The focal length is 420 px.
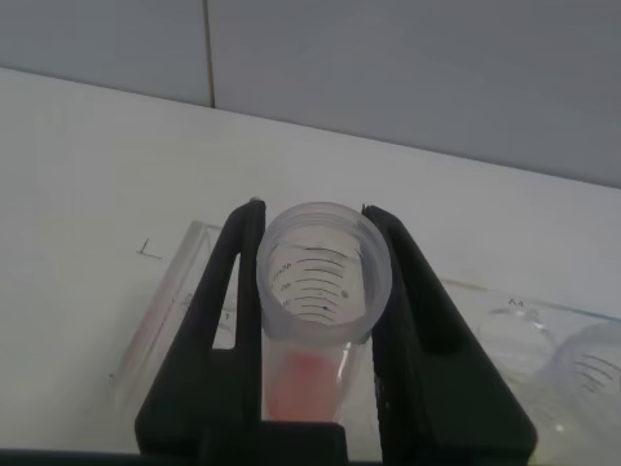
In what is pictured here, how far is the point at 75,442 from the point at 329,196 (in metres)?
0.213

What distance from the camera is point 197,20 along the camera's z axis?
0.304m

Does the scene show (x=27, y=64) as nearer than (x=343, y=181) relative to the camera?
No

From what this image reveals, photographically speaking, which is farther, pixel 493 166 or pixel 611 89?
pixel 493 166

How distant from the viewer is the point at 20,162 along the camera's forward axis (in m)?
0.306

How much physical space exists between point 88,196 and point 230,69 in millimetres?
146

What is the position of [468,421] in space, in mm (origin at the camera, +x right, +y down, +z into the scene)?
(25, 30, 68)

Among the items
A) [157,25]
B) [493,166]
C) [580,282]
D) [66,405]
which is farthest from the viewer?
[493,166]

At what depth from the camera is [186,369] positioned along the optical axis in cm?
7.3

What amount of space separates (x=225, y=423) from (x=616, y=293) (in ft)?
0.954

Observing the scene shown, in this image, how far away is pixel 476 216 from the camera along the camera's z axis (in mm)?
305

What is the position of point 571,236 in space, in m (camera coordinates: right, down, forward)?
(0.178, 0.002, 0.301)

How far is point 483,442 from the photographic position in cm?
6.6

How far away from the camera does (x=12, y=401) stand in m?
0.196

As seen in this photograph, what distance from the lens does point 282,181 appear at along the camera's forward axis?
0.313 m

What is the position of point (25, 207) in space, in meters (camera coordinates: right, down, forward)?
(-0.200, -0.018, 0.278)

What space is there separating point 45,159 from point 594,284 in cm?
39.5

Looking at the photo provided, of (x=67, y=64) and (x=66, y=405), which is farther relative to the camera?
(x=67, y=64)

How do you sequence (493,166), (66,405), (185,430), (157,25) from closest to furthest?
(185,430)
(66,405)
(157,25)
(493,166)

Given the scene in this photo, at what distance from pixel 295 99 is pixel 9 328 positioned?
0.826ft

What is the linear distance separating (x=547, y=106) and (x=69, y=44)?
14.77 inches

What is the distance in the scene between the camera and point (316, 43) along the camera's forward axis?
0.302 m

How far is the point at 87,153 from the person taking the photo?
31.8cm
